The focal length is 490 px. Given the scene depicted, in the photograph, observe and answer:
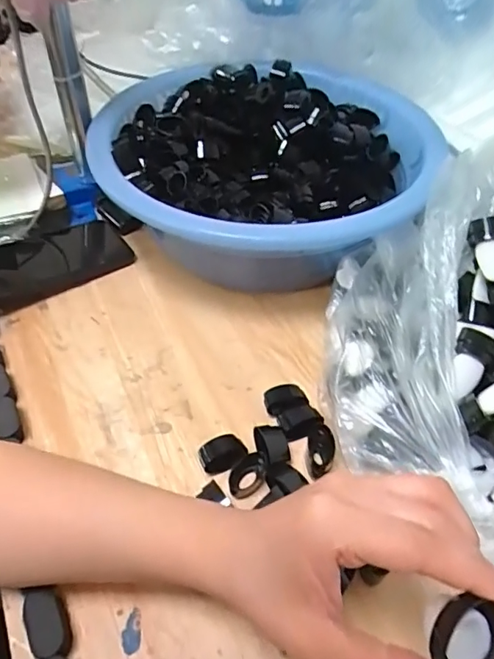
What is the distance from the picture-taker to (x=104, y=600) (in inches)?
12.01

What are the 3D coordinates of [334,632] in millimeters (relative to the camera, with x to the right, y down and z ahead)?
(35, 120, 195)

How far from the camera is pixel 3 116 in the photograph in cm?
65.1

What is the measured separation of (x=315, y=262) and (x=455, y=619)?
0.318m

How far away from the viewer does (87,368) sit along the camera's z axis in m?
0.421

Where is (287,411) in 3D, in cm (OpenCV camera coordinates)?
(3.2, 6.6, 39.5)

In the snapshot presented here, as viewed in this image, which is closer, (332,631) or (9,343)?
(332,631)

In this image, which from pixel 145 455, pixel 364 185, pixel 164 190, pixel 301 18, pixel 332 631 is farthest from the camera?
pixel 301 18

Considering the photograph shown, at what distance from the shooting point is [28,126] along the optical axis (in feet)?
2.240

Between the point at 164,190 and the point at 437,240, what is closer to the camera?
the point at 437,240

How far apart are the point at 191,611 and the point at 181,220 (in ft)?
0.902

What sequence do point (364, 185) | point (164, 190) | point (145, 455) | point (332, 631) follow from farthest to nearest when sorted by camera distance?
point (364, 185) → point (164, 190) → point (145, 455) → point (332, 631)

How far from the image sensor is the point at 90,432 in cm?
38.4

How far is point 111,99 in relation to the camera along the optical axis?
0.572 m

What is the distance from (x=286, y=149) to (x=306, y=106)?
0.193ft

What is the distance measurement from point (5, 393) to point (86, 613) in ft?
0.577

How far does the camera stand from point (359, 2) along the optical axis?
715 millimetres

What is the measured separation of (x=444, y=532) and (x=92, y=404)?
28.6 cm

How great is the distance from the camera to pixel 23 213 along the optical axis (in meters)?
0.508

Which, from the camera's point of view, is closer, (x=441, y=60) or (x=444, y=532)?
(x=444, y=532)

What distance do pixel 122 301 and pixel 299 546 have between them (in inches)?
13.36

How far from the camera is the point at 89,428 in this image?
1.266 ft

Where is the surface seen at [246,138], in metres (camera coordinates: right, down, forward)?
(0.000, -0.224, 0.580)
